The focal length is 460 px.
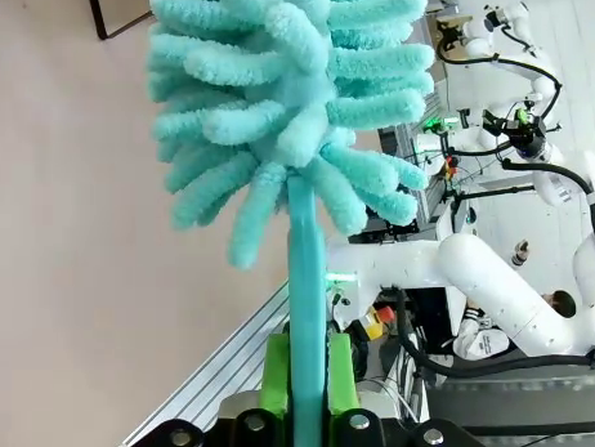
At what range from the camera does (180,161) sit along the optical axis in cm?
12.1

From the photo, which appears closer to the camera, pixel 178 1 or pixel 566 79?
pixel 178 1

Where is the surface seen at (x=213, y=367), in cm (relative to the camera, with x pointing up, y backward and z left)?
(-18.1, -55.8, 10.6)

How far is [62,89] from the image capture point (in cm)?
40.5

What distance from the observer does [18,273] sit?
349 mm

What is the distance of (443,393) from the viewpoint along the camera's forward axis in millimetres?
3788

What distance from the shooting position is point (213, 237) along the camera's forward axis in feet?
1.935

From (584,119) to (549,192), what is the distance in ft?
9.169

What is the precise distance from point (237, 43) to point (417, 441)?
10.4 cm

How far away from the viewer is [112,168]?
456 millimetres

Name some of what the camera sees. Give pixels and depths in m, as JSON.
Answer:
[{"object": "duster", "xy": [280, 72], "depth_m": 0.105}]

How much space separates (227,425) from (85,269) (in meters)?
0.363

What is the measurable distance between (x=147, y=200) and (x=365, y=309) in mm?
756

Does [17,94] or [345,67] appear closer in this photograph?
[345,67]

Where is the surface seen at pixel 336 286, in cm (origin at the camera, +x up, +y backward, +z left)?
(-15.0, -109.8, -9.4)

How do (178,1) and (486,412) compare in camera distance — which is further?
(486,412)

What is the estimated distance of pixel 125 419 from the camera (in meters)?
0.427

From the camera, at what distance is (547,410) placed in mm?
3152
